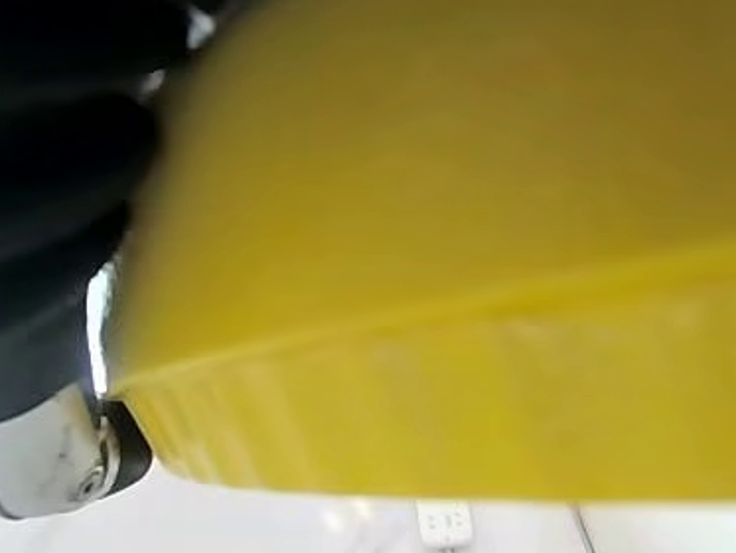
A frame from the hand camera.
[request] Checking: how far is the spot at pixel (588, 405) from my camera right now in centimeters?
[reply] Maybe 4.3 cm.
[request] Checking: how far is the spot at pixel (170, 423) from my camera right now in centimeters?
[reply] Maybe 7.9 cm.
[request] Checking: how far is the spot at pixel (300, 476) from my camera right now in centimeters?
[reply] Maybe 6.9 cm.
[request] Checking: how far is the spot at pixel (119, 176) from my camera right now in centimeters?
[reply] Maybe 7.1 cm.
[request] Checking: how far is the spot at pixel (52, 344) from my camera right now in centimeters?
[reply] Maybe 8.0 cm.
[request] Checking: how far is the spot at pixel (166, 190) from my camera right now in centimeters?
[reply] Maybe 7.6 cm.
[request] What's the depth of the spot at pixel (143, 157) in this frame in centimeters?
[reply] The camera is 7.4 cm from the spot at pixel (143, 157).
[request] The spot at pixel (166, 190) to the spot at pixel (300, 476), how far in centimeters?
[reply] Straight line: 3.8 cm.
